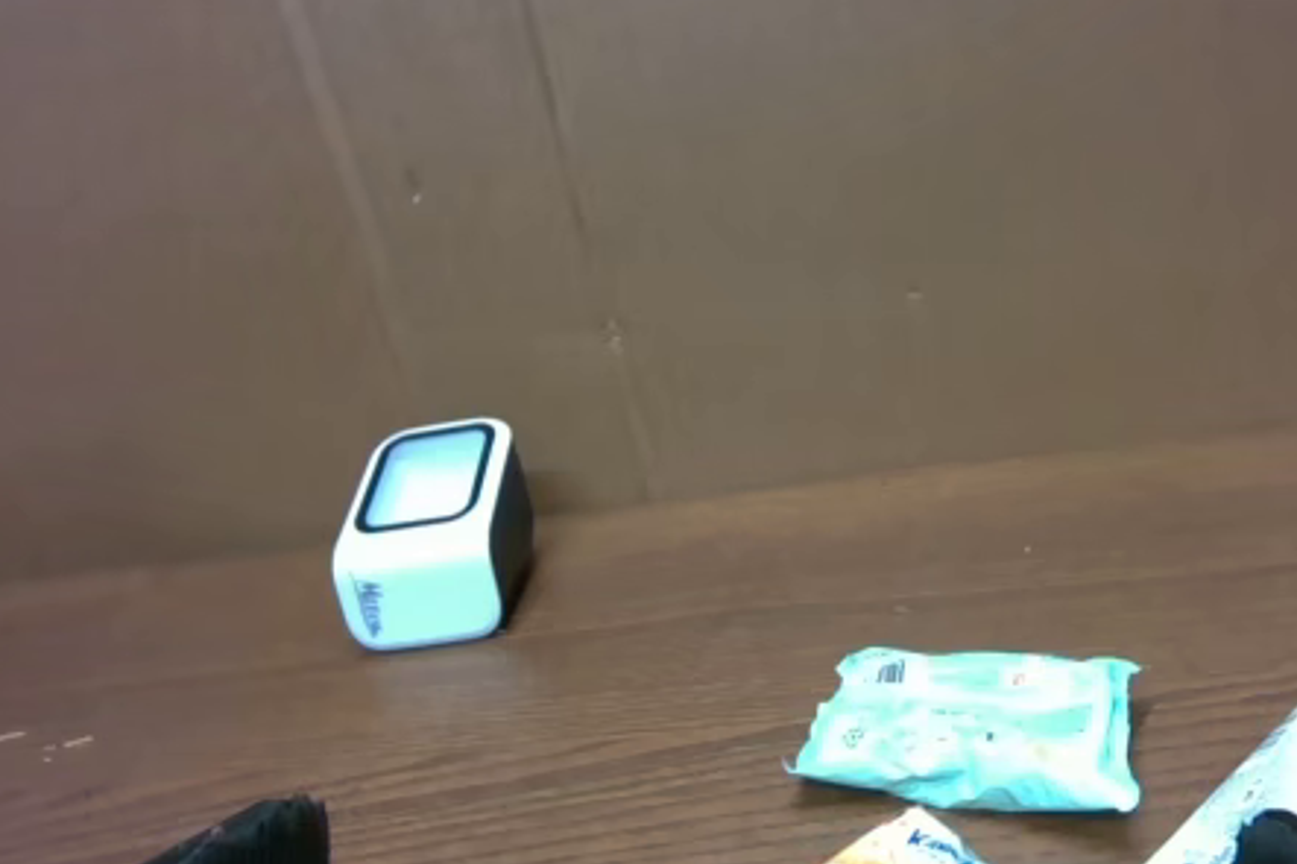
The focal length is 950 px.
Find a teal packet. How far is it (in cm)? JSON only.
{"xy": [973, 730], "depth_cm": 34.9}
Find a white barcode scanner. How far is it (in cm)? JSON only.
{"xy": [431, 552], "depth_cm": 51.4}
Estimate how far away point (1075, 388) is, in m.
0.620
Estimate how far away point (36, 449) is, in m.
0.700
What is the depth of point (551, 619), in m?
0.535
